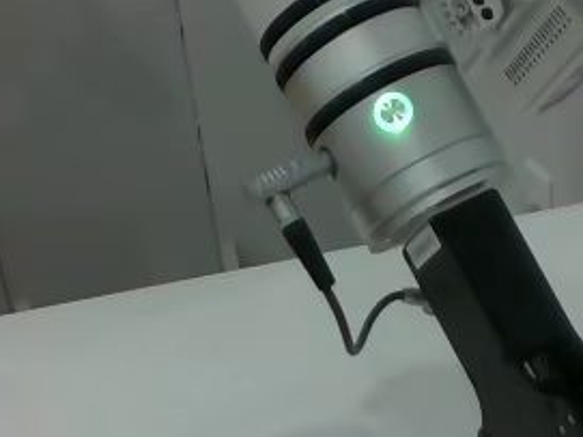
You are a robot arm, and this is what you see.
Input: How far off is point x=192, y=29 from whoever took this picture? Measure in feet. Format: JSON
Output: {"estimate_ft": 6.7}
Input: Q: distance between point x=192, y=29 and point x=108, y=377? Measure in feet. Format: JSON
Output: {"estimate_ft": 4.6}
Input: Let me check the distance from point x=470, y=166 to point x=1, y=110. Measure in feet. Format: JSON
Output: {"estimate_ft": 5.6}
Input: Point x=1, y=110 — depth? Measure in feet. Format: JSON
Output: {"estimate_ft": 6.7}
